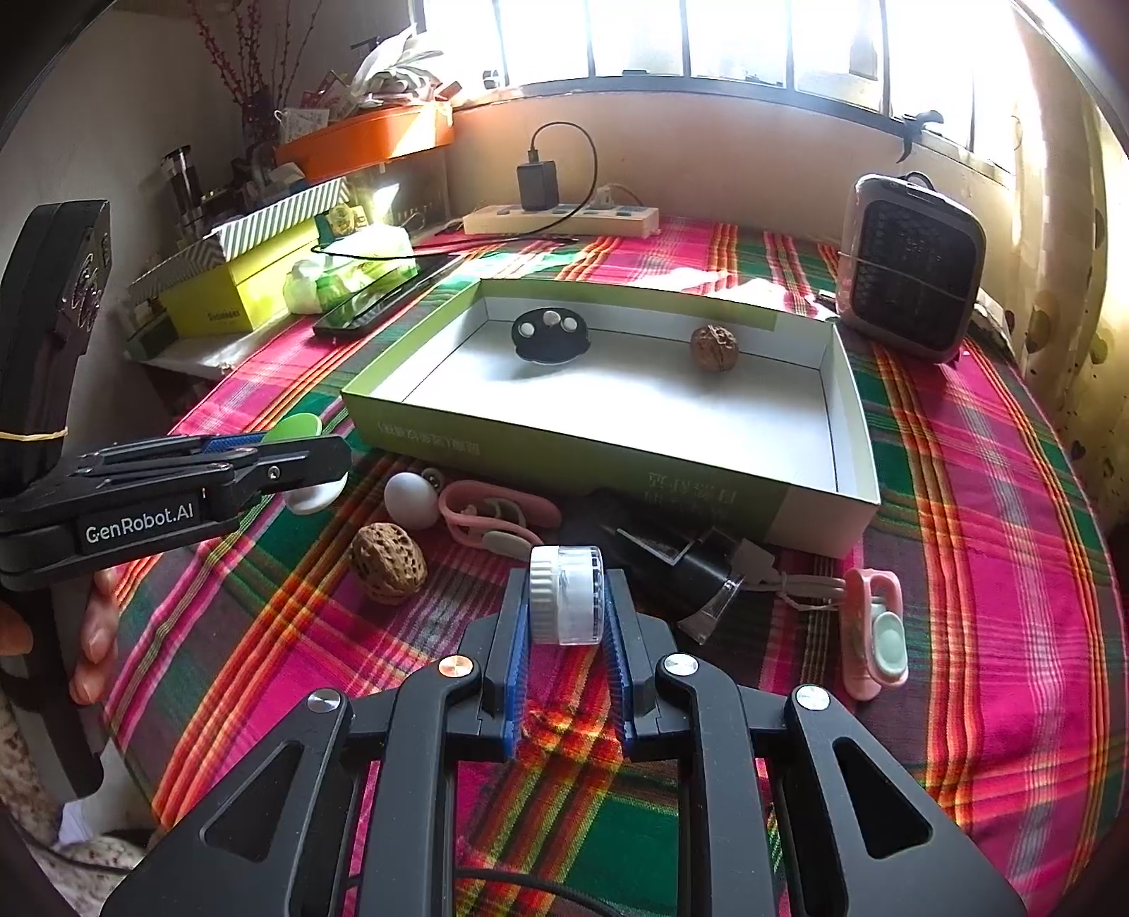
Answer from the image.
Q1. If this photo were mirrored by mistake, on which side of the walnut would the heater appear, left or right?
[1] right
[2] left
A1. 2

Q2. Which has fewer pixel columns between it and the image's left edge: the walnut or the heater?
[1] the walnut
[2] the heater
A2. 1

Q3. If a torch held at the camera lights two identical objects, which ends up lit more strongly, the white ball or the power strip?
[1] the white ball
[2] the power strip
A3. 1

